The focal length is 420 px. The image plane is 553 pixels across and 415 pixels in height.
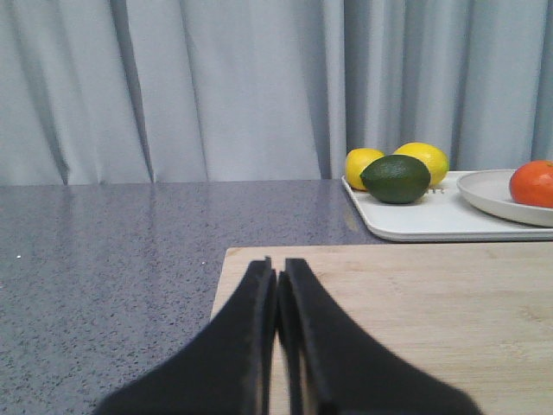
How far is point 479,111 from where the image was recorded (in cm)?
71.9

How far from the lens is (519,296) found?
0.304 meters

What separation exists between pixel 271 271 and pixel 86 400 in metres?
0.185

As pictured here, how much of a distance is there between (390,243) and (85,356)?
296mm

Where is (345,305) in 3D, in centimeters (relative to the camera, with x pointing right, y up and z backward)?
(4.7, -8.1, -29.5)

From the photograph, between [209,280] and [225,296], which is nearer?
[225,296]

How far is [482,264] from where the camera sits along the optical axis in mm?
355

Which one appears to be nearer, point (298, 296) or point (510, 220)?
point (298, 296)

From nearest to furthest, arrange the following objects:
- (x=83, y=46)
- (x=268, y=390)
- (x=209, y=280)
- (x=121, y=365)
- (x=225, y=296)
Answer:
1. (x=268, y=390)
2. (x=121, y=365)
3. (x=225, y=296)
4. (x=209, y=280)
5. (x=83, y=46)

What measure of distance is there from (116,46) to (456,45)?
1.746 ft

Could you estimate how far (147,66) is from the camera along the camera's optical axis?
0.648 meters

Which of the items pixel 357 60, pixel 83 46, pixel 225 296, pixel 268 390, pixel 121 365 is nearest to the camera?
pixel 268 390

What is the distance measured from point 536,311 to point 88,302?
327 millimetres

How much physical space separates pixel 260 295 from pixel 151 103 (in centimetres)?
61.9

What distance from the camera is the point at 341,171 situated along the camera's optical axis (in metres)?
0.715

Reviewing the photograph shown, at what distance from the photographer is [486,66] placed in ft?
2.279

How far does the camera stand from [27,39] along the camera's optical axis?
643 millimetres

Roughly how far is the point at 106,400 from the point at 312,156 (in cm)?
65.7

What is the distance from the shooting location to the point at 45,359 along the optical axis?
272mm

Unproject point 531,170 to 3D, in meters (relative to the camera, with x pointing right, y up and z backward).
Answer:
(0.295, 0.020, -0.496)

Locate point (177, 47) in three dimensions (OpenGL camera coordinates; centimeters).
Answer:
(-15.1, 21.4, -64.5)

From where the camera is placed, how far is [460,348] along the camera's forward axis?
9.79 inches

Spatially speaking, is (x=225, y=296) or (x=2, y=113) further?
(x=2, y=113)
